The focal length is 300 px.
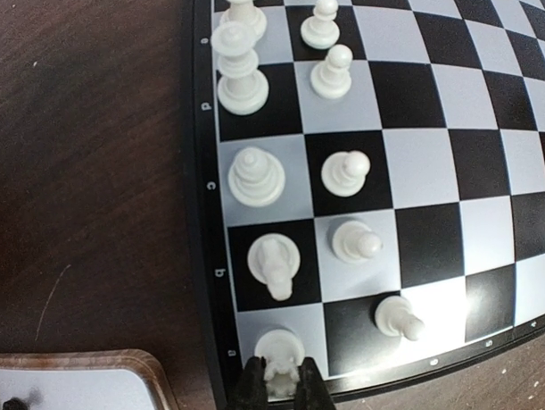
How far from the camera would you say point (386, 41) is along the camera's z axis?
114mm

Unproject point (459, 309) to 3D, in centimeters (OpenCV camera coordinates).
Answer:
(8.0, 4.4, 10.5)

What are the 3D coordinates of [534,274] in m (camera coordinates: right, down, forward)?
(0.129, 0.033, 0.106)

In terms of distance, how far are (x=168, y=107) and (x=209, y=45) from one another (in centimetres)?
3.4

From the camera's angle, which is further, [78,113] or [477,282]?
[78,113]

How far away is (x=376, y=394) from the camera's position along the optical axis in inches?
4.07

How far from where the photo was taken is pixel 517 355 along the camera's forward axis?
0.119 meters

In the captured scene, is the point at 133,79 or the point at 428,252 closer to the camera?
the point at 428,252

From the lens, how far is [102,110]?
12.8 centimetres

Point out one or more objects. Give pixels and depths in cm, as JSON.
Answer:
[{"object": "board", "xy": [431, 162], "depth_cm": 11.0}]

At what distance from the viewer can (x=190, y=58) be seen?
11.3cm

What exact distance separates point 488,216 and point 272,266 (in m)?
0.100

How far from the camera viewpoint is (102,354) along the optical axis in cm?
11.4

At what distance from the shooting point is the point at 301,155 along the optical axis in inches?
4.32

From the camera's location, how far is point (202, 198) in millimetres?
109

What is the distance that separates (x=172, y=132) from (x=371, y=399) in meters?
0.156

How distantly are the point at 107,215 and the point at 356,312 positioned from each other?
115 millimetres
